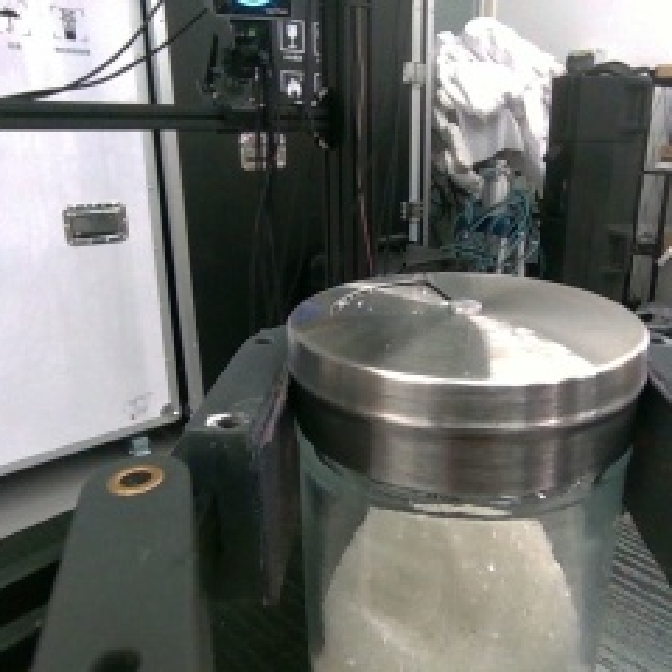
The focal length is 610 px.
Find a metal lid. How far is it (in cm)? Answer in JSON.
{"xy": [469, 373], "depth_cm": 7.2}
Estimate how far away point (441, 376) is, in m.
0.071
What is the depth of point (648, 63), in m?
2.731
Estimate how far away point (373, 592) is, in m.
0.080
